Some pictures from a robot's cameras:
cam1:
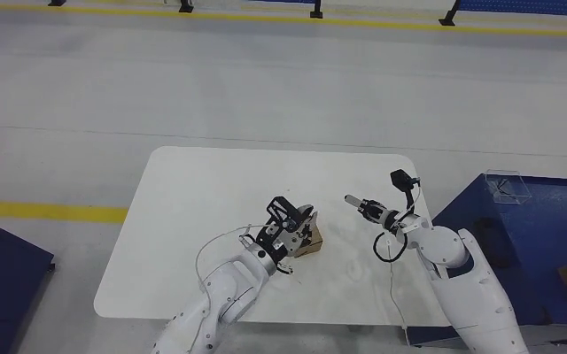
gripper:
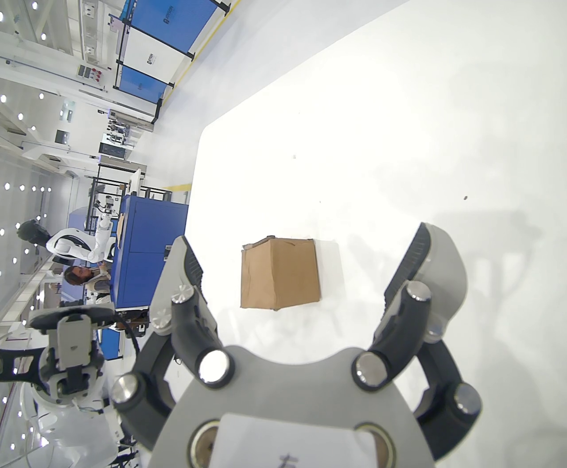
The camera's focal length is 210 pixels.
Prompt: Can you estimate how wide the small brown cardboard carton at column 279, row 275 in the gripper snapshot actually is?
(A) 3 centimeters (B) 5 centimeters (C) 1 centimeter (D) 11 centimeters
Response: (D) 11 centimeters

